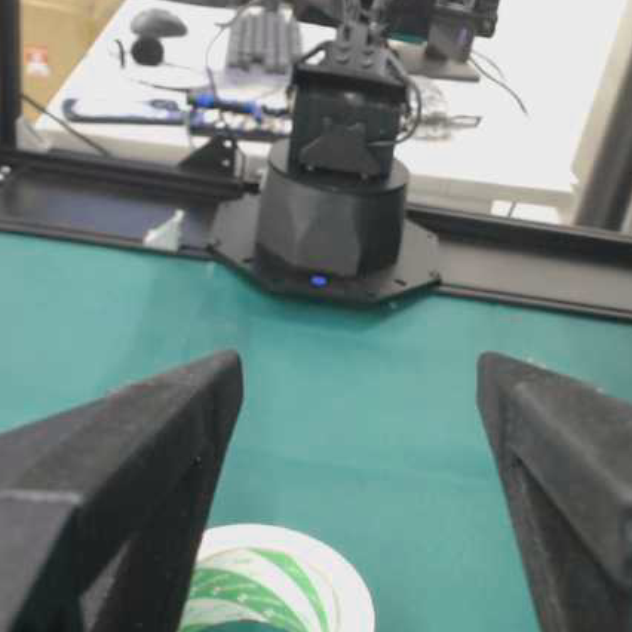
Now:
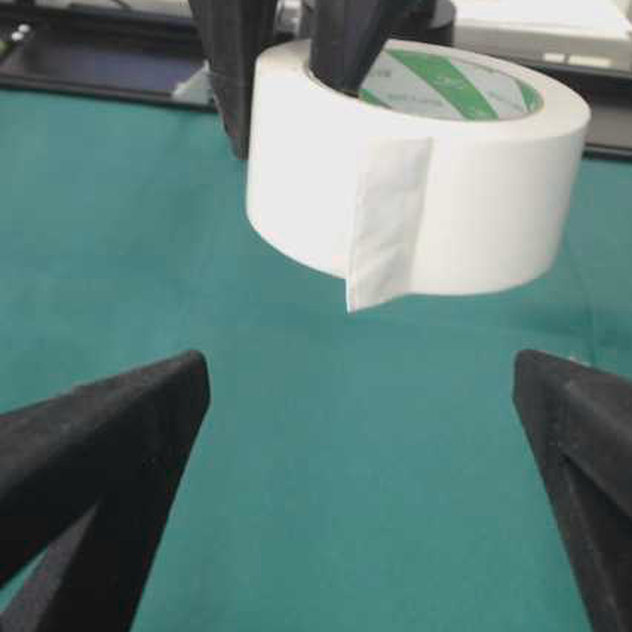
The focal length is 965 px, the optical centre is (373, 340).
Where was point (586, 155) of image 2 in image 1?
[526, 306]
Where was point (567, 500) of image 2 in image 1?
on the gripper
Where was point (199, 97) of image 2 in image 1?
[170, 243]
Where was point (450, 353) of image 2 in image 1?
[395, 496]
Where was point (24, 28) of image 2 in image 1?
[5, 170]
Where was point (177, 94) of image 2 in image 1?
[148, 240]
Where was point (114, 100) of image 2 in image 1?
[89, 243]
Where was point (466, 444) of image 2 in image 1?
[407, 584]
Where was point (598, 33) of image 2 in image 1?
[543, 186]
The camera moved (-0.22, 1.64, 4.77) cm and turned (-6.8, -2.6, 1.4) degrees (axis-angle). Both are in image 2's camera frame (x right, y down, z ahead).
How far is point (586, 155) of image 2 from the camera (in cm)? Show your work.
Match in image 1: (526, 306)
Lens distortion: small
With the camera's turn undone = (526, 306) rotated by (6.8, 2.6, -1.4) degrees = (571, 185)
Parallax in y = 185 - 155 = 30 px
Pixels from centre = 185 - 340 = -155 px
Depth = (focal length * move down - pixels from centre * move ahead) / parallax = (965 * 1.64 - (-155) * 4.77) / 30 = (1582.6 - (-739.35)) / 30 = 2321.95 / 30 = 77.4 cm
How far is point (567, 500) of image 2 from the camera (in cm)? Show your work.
Match in image 1: it moves with the camera, so can't triangulate
Depth by eye ~ 13.3 cm
